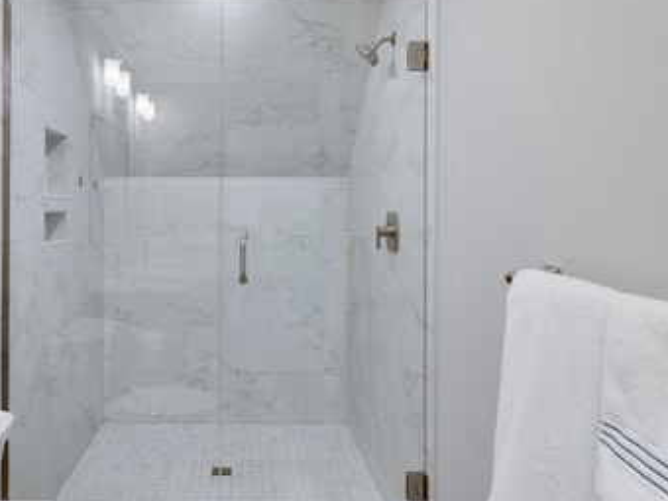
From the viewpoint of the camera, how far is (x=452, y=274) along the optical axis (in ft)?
6.89

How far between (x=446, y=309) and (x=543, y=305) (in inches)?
36.4

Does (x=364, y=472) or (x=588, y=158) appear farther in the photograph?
(x=364, y=472)

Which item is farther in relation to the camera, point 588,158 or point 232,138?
point 232,138

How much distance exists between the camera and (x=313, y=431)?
2816 mm

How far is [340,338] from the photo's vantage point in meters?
2.76

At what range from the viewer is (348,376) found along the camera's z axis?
278 centimetres

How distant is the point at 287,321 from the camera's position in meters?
2.68

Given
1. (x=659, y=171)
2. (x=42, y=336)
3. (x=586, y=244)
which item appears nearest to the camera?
(x=659, y=171)

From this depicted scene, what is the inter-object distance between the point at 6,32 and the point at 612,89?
188 centimetres

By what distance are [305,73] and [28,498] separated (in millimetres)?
1943

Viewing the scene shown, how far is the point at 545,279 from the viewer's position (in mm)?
1270

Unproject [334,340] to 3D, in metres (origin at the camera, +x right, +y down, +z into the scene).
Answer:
(-0.01, 0.38, 2.76)

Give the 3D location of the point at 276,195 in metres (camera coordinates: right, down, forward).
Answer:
(-0.24, -0.23, 2.58)

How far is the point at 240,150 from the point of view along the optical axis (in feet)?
8.31

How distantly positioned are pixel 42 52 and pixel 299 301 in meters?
1.43

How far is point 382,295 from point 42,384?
4.48ft

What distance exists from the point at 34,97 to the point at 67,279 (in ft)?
2.38

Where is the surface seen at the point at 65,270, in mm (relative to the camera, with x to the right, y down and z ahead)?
(-1071, 80, 2400)

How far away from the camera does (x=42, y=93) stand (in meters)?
2.28

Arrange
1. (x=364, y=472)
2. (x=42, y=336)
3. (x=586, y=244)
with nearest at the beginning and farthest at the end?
(x=586, y=244), (x=42, y=336), (x=364, y=472)

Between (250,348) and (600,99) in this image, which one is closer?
(600,99)

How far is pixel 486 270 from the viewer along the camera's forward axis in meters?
1.83
